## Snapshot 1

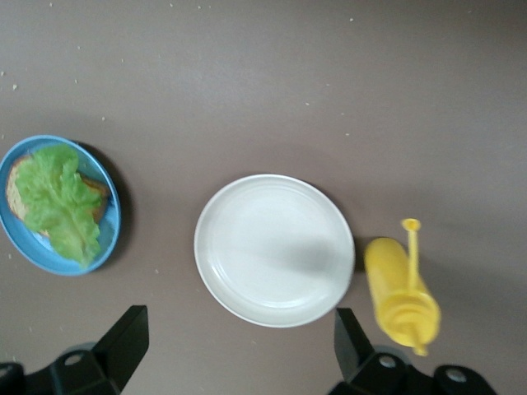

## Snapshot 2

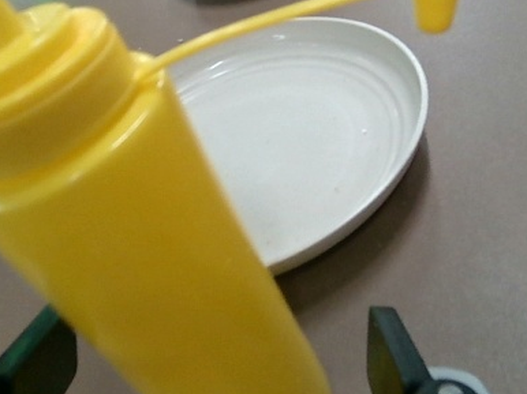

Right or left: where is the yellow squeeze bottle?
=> left
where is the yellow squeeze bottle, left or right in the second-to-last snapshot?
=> right
